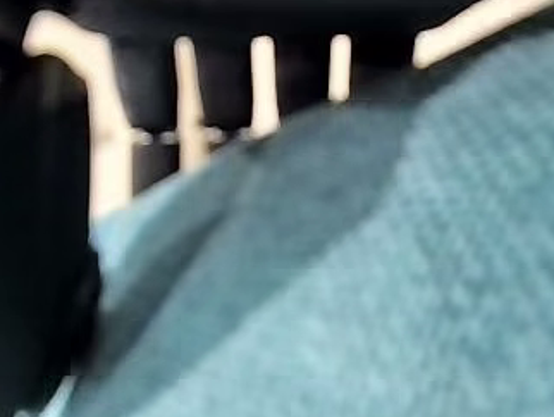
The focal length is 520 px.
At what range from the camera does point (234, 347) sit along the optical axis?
0.083m

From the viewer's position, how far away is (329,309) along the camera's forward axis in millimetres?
76

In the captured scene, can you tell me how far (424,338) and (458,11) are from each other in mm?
49

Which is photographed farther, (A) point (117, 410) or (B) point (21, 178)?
(A) point (117, 410)

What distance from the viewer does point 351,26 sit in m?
0.085

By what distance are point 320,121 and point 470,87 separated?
0.085 feet

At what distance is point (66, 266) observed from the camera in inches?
3.26

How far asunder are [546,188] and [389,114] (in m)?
0.027

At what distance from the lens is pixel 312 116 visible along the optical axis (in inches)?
3.67

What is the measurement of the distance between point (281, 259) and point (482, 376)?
0.033 m

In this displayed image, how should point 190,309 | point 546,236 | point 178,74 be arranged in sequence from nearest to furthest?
point 546,236 → point 190,309 → point 178,74

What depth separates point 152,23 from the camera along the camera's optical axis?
3.19 inches

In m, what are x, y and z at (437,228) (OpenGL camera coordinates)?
(0.022, -0.003, -0.070)

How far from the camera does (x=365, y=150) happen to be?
0.082 metres

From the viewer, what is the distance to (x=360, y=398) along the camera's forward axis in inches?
2.77

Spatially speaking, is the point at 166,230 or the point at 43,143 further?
the point at 166,230

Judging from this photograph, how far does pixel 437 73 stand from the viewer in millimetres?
81

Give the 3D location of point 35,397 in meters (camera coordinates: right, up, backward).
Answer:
(-0.039, -0.030, -0.088)

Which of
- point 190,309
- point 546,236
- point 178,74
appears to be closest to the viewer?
point 546,236

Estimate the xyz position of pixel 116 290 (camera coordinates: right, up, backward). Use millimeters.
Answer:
(-32, -16, -107)

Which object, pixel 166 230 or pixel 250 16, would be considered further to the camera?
pixel 166 230

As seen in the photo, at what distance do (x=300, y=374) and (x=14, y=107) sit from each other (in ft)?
0.198
